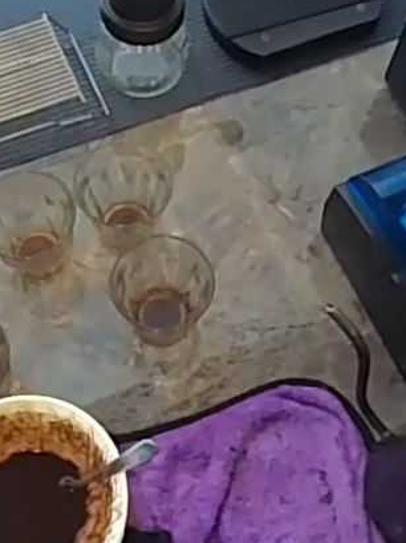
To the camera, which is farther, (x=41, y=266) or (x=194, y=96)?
(x=194, y=96)

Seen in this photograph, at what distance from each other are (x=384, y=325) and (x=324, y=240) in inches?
3.86

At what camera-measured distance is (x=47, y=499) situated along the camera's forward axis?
0.54 meters

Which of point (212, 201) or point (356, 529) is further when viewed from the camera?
point (212, 201)

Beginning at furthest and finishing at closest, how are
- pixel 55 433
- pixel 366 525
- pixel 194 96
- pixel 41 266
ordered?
pixel 194 96 → pixel 41 266 → pixel 366 525 → pixel 55 433

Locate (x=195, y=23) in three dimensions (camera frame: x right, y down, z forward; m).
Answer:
(-0.008, -0.245, 0.761)

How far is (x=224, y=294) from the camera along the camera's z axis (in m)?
0.67

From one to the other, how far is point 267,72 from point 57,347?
334 millimetres

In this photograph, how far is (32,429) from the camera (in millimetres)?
450

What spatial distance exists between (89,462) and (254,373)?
0.725ft

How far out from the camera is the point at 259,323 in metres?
0.66

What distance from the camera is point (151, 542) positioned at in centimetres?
50.1

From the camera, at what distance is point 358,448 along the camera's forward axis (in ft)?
2.03

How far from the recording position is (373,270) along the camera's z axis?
0.62m

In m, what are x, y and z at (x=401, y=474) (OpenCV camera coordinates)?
(0.153, 0.157, 0.609)

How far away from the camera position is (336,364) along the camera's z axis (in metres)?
0.65

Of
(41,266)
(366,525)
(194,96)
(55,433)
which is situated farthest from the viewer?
(194,96)

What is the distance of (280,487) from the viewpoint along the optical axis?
1.997 feet

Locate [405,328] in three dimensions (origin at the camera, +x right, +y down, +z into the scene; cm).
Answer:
(15.6, 4.4, 60.8)

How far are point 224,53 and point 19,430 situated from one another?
1.469 feet

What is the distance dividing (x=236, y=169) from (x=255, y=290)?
0.399 ft

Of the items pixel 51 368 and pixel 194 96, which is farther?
pixel 194 96

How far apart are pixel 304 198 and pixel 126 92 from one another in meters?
0.20
